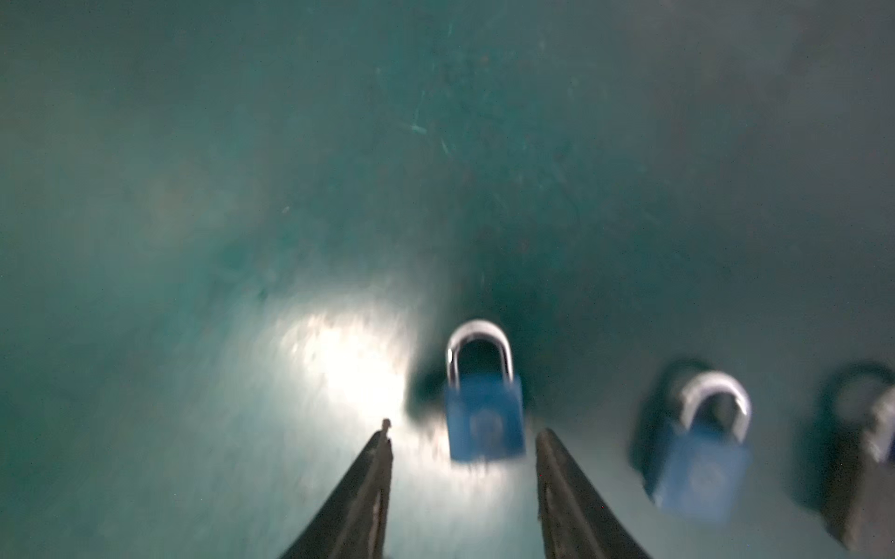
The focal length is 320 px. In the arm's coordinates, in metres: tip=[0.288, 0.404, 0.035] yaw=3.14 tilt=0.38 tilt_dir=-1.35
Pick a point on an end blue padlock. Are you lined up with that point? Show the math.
End blue padlock: pixel (484, 420)
Spot straight below the gripper: (462, 439)
Offset right in the picture ≈ 0.007 m
Offset up in the picture ≈ 0.006 m
Picture right, in the arm's axes = (cos(yaw), sin(yaw)) = (cos(3.14), sin(3.14)) = (-1.000, 0.002)
Picture up, in the arm's axes = (-sin(yaw), cos(yaw)) = (-0.002, -1.000)
Move = offset right × picture right + offset up × picture up = 0.007 × (-1.000, 0.002) + 0.006 × (-0.002, -1.000) = (-0.007, -0.006) m
New position = tip + move = (0.288, 0.404) + (-0.007, -0.006) = (0.281, 0.398) m
Distance to move = √((-0.007)² + (-0.006)²) = 0.009 m
Lined up (within 0.02 m)? 0.009 < 0.02, so yes
